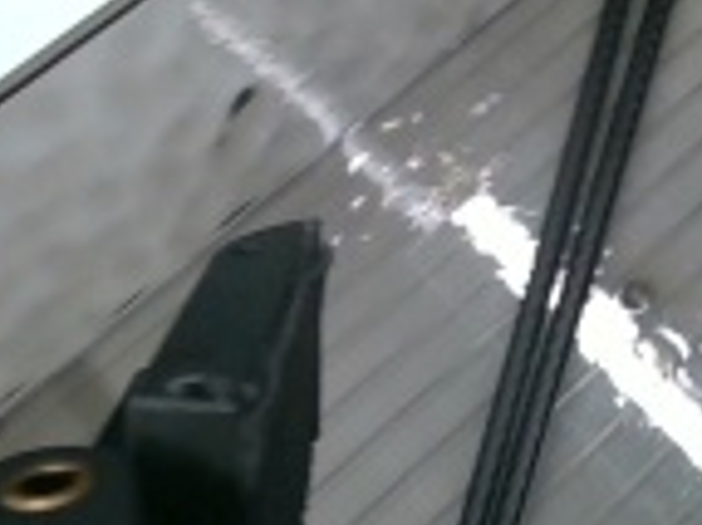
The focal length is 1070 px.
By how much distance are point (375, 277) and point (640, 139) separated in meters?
0.066

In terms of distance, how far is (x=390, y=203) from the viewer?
235 millimetres

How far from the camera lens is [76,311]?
8.83 inches

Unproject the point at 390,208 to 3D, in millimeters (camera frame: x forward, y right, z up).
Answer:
(234, 9, 12)

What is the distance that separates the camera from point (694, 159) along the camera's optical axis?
0.226 m

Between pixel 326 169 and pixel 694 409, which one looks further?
pixel 326 169

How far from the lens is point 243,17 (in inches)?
7.82

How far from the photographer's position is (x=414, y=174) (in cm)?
23.7

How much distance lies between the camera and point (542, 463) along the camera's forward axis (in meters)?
0.206

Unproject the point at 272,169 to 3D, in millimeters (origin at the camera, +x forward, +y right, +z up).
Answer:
(235, -17, 21)

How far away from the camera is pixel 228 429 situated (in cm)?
7.1

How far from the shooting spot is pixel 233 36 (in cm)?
20.1

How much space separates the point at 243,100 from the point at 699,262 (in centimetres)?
9.9

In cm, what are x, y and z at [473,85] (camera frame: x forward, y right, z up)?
(24.3, 2.9, 4.1)

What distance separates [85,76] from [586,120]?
109 millimetres

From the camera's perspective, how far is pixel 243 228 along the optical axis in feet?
0.787

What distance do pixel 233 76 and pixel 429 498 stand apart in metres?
0.090

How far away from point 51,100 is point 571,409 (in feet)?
0.369

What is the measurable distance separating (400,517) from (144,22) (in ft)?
0.338

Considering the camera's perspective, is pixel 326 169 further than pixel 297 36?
Yes
